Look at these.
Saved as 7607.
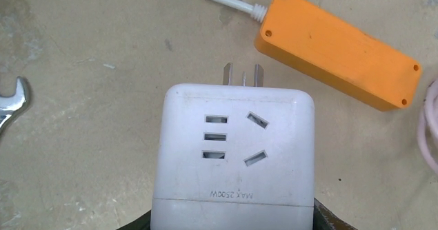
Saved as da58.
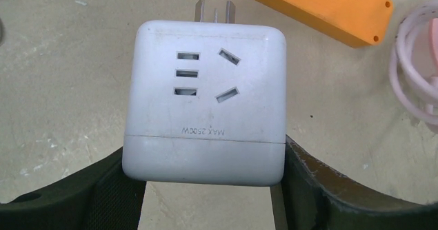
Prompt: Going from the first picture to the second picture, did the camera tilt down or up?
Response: down

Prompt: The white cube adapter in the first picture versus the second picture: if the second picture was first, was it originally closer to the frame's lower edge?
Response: no

